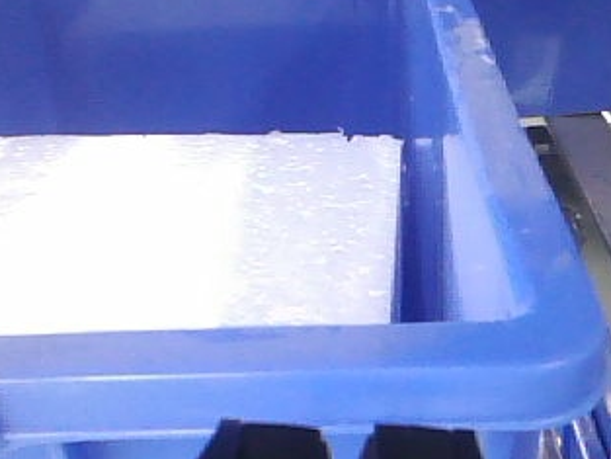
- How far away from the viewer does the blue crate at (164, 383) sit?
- about 0.183 meters
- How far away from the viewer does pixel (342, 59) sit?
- about 0.590 meters
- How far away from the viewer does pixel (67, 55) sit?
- about 0.609 meters
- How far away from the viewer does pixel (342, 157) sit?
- about 0.488 meters
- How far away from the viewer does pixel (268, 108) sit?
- about 0.605 meters
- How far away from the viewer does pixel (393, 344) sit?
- about 0.181 meters
